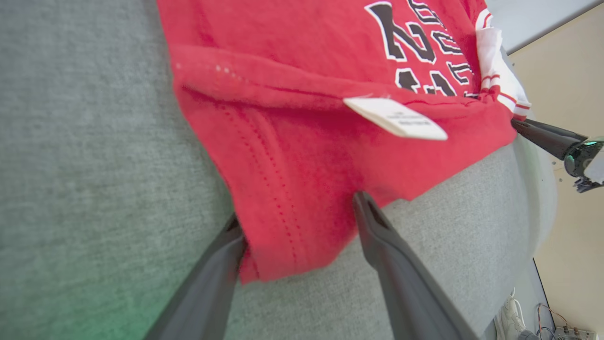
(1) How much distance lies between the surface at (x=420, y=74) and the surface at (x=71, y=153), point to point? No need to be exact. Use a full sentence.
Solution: The 3D distance between the surface at (x=420, y=74) and the surface at (x=71, y=153) comes to 201 mm.
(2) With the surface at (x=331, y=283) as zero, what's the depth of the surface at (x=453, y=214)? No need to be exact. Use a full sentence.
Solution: The camera's distance to the surface at (x=453, y=214) is greater than its distance to the surface at (x=331, y=283) by 69 mm.
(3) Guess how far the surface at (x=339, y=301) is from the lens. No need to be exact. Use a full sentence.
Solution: The range from the camera to the surface at (x=339, y=301) is 108 mm.
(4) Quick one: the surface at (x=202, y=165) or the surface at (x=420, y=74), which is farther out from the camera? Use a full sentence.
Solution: Of the surface at (x=420, y=74) and the surface at (x=202, y=165), the more remote from the camera is the surface at (x=420, y=74).
